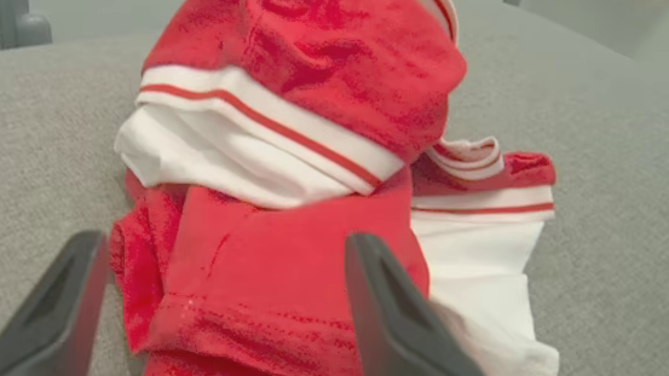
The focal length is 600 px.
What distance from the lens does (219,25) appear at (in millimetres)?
227

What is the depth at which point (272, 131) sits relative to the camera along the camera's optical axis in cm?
20.9

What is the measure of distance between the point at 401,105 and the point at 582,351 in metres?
0.13

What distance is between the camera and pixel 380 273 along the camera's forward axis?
98 mm

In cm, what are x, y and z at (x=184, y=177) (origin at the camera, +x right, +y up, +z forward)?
(-5.2, 0.4, 20.4)

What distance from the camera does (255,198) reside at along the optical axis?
204 mm

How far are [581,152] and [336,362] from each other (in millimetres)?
290

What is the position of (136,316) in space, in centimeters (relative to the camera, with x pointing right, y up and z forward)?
(-6.5, -4.3, 18.6)

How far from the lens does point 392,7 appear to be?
0.729ft

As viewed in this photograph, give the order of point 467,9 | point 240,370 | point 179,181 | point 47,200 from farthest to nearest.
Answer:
1. point 467,9
2. point 47,200
3. point 179,181
4. point 240,370

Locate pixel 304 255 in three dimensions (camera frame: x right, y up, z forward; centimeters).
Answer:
(-0.9, -2.0, 18.0)

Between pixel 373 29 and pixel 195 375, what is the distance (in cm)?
13.2

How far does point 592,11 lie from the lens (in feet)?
7.35

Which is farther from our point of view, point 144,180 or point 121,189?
point 121,189

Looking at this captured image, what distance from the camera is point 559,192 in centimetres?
35.2

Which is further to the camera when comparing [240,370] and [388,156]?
[388,156]

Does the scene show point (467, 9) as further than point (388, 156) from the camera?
Yes

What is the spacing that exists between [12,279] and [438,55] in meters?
0.18

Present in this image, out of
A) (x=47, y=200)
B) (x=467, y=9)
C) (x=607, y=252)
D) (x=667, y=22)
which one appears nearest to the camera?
(x=47, y=200)

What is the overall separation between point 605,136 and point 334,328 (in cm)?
32.8

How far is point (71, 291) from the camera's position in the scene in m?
0.08

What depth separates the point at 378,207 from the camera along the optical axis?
21.4 centimetres

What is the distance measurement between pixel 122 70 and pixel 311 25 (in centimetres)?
17.8
